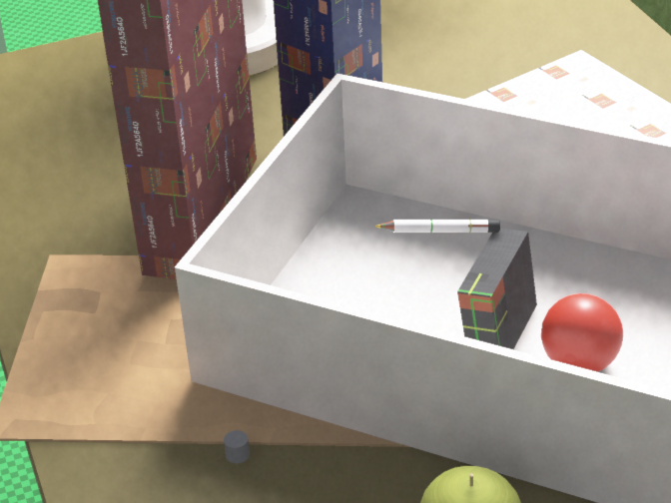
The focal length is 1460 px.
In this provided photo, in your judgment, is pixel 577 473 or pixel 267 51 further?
pixel 267 51

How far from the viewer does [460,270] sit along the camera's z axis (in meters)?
1.282

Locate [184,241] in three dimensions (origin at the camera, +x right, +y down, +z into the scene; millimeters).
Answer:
(-131, -9, 1262)

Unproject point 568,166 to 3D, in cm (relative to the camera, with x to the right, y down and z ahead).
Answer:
(20.2, -7.4, 126.9)

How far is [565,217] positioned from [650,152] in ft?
0.364

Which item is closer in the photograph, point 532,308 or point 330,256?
point 532,308

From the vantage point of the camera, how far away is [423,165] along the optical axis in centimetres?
133.7

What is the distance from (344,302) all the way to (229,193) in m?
0.176

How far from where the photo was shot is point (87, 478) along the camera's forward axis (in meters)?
1.115

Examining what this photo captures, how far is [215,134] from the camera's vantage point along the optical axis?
129.1cm

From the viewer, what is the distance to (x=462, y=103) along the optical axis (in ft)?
4.195

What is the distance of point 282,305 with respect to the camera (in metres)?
1.090

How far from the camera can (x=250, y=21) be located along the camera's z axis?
1556 millimetres

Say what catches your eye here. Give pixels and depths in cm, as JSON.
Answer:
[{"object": "box", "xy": [499, 290], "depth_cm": 114.7}, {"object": "pen", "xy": [441, 226], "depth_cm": 118.8}, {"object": "cap", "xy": [237, 446], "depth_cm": 111.1}]

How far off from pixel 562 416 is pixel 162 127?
1.326ft

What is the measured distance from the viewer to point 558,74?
59.85 inches

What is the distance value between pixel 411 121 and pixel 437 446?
334 millimetres
